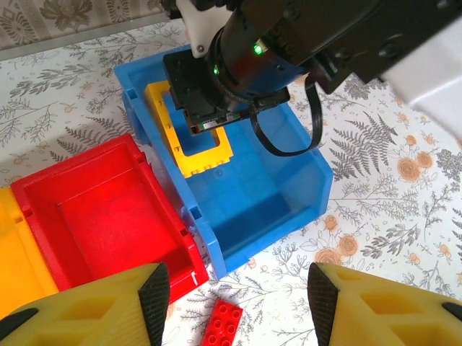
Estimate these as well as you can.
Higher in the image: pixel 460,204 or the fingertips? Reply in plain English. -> In the image, pixel 460,204 appears higher than the fingertips.
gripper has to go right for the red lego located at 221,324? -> No
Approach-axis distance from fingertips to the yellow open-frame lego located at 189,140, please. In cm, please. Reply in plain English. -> Looking down the gripper's axis, the fingertips are behind the yellow open-frame lego located at 189,140 by 29.8 cm.
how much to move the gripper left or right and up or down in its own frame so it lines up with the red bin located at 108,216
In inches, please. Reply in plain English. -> The sideways and vertical offset from the gripper's axis to the red bin located at 108,216 is 6.1 in left and 4.9 in down.
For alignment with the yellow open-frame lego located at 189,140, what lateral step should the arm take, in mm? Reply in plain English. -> To be in line with the yellow open-frame lego located at 189,140, the fingertips should slide 63 mm left.
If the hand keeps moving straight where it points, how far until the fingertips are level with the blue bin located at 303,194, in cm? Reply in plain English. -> The remaining forward travel before the fingers are even with the blue bin located at 303,194 is 23.0 cm.
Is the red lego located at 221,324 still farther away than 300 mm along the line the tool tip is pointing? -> No
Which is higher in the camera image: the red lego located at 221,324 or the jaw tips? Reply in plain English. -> The jaw tips are higher in the camera image.
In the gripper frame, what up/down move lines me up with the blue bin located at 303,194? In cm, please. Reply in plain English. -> The up/down offset of the blue bin located at 303,194 from the tool axis, in the gripper's frame, is 10.3 cm down.
